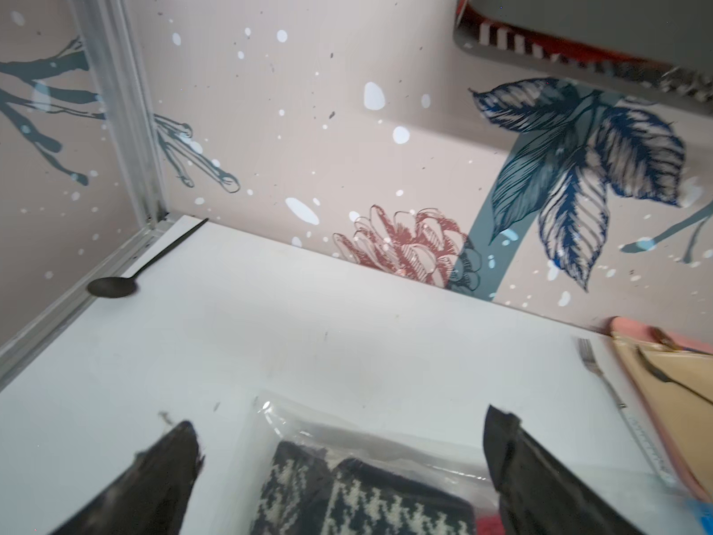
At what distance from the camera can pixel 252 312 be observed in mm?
410

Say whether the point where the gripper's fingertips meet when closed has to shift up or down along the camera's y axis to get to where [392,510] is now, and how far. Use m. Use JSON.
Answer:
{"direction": "down", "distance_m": 0.141}

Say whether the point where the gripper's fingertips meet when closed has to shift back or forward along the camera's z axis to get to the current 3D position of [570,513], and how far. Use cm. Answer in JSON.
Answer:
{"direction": "back", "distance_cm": 2.9}

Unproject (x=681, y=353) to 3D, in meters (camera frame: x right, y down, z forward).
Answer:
(0.520, 0.129, 0.507)

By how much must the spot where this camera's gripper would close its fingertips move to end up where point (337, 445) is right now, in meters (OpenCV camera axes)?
(-0.017, 0.127, 0.224)

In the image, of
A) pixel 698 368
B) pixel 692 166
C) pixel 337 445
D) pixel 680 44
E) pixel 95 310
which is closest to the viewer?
pixel 680 44

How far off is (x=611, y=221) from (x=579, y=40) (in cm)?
35.4

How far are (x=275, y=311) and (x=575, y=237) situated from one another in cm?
47.4

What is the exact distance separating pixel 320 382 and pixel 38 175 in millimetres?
415

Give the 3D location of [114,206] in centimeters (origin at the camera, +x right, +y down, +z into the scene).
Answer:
(-38.8, -9.2, 46.1)

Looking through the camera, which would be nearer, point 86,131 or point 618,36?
point 618,36

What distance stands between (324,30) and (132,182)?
374mm

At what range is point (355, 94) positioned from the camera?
1.323 ft

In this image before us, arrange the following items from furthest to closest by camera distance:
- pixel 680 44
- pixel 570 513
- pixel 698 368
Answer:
pixel 698 368, pixel 680 44, pixel 570 513

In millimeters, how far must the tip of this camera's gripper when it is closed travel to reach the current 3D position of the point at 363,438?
265

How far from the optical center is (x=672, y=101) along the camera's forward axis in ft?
0.774

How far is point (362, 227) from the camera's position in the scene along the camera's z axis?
519 millimetres

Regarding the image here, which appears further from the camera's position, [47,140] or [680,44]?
[47,140]

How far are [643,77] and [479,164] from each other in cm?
21.2

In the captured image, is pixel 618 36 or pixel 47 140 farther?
pixel 47 140

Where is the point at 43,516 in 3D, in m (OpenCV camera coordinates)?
(-0.254, 0.188, 0.235)

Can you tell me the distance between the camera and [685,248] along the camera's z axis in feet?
1.561

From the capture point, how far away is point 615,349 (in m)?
0.506

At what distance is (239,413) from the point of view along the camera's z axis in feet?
1.047

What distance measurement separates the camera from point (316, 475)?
0.260 metres

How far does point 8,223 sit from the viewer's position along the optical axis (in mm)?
326

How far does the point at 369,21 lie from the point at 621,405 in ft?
1.878
